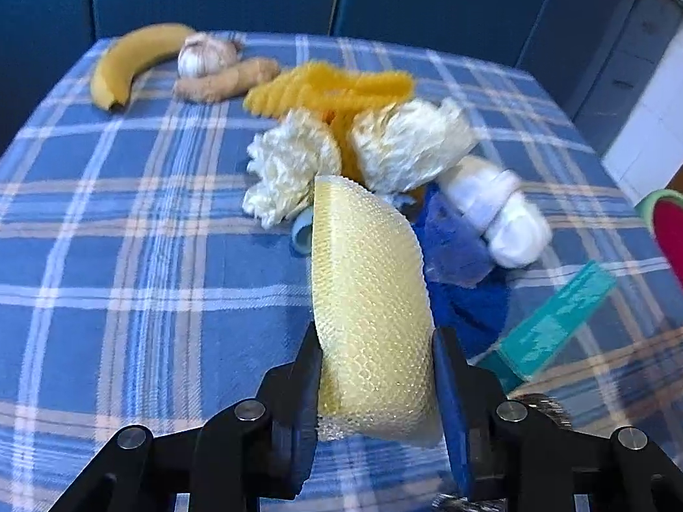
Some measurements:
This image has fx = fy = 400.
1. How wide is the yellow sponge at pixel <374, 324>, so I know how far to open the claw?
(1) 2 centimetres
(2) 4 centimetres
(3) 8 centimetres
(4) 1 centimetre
(2) 4 centimetres
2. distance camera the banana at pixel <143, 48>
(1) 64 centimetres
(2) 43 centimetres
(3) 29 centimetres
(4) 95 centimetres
(3) 29 centimetres
